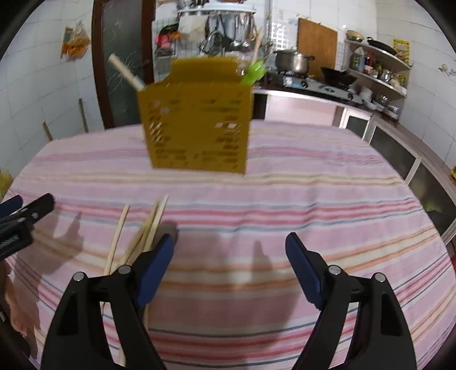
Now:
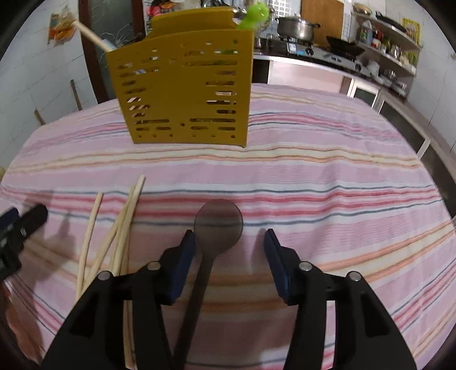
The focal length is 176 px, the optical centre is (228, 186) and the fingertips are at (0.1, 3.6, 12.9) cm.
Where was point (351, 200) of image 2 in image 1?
[329, 213]
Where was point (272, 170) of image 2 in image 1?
[265, 192]
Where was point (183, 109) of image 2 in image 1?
[197, 144]
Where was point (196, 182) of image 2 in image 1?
[207, 200]
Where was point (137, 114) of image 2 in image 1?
[158, 144]
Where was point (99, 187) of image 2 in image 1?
[124, 200]
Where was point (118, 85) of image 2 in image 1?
[146, 119]
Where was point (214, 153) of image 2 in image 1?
[220, 179]
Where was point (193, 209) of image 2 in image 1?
[205, 219]
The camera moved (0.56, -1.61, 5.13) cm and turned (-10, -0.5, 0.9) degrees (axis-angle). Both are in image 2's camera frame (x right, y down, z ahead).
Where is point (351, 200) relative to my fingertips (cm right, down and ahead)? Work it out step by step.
Match in image 1: (329, 213)
Lens distortion: too large to triangulate
Depth ≈ 14.2 cm
Right of the camera ≈ 12.1 cm
Down from the camera ≈ 1.3 cm
Offset = (right, down, depth) - fingertips = (12.1, 1.3, 14.2) - (0.1, 3.6, 12.9) = (12.0, -2.3, 1.3) cm
Between the fingers? no
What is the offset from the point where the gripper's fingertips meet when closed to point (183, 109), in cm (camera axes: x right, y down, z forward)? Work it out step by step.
Match in image 1: (197, 144)
Lens distortion: too large to triangulate
Depth ≈ 16.9 cm
Right of the camera ≈ -4.8 cm
Down from the camera ≈ -8.2 cm
Offset = (right, down, depth) - fingertips = (-4.8, -8.2, 16.9) - (0.1, 3.6, 12.9) = (-4.9, -11.8, 4.0) cm
Between the fingers? no
